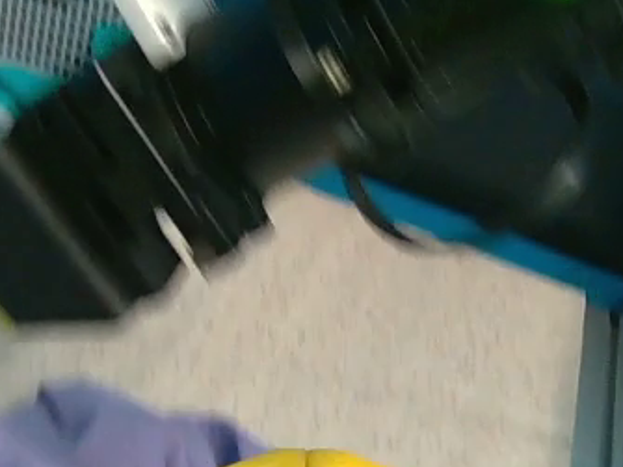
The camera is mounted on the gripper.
Judging by eye, pixel (491, 315) is 21.9 inches from the camera.
Judging by eye, pixel (101, 173) is 7.0 inches from the camera.
Along the camera's viewing axis, pixel (525, 374) is 20.1 inches out.
Pixel (527, 280) is at a depth of 23.8 inches.
Of pixel (437, 352) and pixel (583, 79), the more remote from the camera is pixel (437, 352).
Along the camera's viewing axis, pixel (201, 49) is 7.2 inches out.
